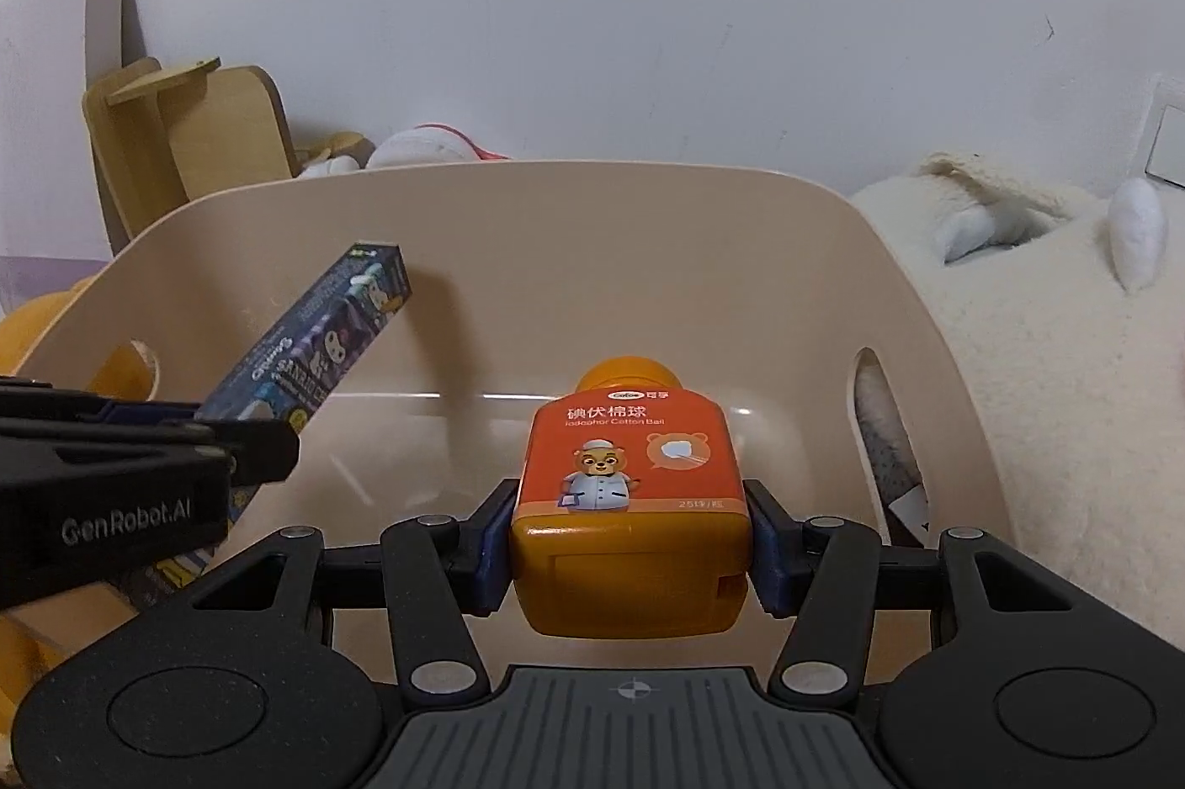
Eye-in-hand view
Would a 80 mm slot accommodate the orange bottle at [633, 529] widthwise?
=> Yes
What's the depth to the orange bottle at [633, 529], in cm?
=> 11.2 cm
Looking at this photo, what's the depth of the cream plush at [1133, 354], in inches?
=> 5.7 in
